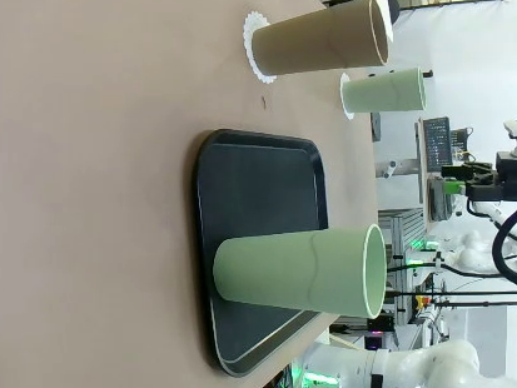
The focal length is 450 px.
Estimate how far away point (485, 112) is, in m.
2.652
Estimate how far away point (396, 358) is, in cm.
90.6
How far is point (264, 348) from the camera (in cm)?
54.3
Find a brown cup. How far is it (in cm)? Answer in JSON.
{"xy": [327, 38], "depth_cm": 48.8}
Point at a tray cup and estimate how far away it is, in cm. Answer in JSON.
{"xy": [302, 272], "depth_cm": 40.3}
